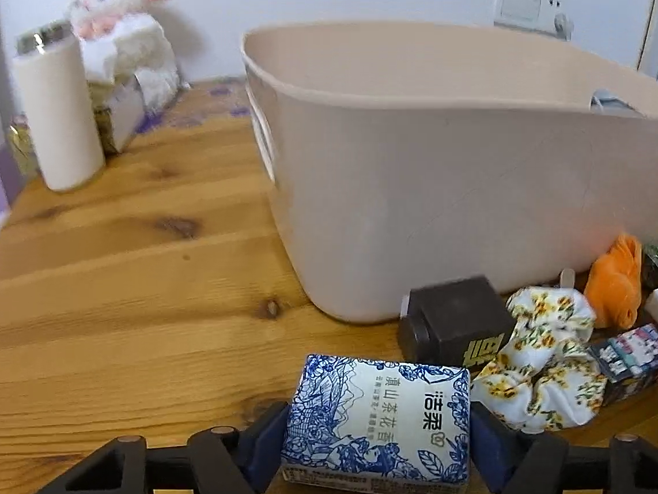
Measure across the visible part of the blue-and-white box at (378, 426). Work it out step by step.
Actual size ≈ 4.6 cm
Endpoints: (372, 493), (385, 361)
Size in the image = √((385 - 372)² + (493 - 361)²) = 133 px
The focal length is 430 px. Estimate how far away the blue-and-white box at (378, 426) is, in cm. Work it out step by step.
Distance from the camera = focal length · actual size / size in the image = 430 · 4.6 / 133 = 14.9 cm
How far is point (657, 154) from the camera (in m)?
0.183
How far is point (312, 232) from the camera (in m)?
0.170
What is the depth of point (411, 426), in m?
0.136
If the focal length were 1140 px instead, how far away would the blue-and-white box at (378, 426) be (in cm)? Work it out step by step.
Distance from the camera = focal length · actual size / size in the image = 1140 · 4.6 / 133 = 39.4 cm
